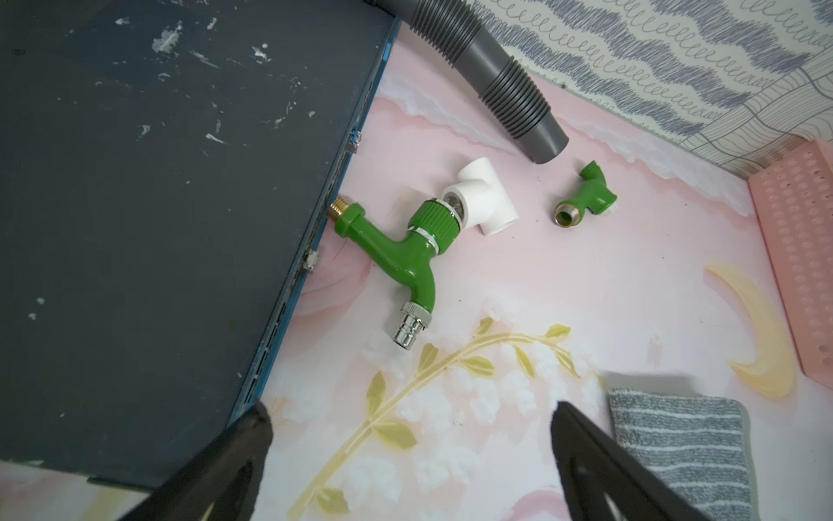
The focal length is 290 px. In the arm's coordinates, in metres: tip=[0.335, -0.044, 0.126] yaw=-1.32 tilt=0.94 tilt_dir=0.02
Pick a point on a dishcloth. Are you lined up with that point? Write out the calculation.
Dishcloth: at (683, 436)
Spot straight below the gripper: (360, 409)
Offset right in the image ≈ 0.274 m
Offset up in the image ≈ -0.023 m
Image right, in the arm's axes = (cos(yaw), sin(yaw)) = (cos(-1.32), sin(-1.32)) = (0.248, -0.969)
Image up, in the arm's axes = (-sin(yaw), cos(yaw)) = (0.969, 0.248)
Move = offset right × image right + offset up × image up = 0.274 × (0.248, -0.969) + (-0.023) × (0.969, 0.248) = (0.046, -0.271) m
Goal = tip + move = (0.335, -0.044) + (0.046, -0.271) = (0.381, -0.315) m
Distance to move = √(0.046² + (-0.271)²) = 0.275 m
Lined up (within 0.02 m)? 0.275 ≥ 0.02, so no
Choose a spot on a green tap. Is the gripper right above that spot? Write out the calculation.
Green tap: at (594, 198)
Spot straight below the gripper: (360, 409)
Offset right in the image ≈ 0.240 m
Offset up in the image ≈ 0.192 m
Image right, in the arm's axes = (cos(yaw), sin(yaw)) = (cos(-1.32), sin(-1.32)) = (0.248, -0.969)
Image up, in the arm's axes = (-sin(yaw), cos(yaw)) = (0.969, 0.248)
Move = offset right × image right + offset up × image up = 0.240 × (0.248, -0.969) + 0.192 × (0.969, 0.248) = (0.246, -0.185) m
Goal = tip + move = (0.335, -0.044) + (0.246, -0.185) = (0.581, -0.229) m
Distance to move = √(0.246² + (-0.185)²) = 0.308 m
Lined up (within 0.02 m)? 0.308 ≥ 0.02, so no
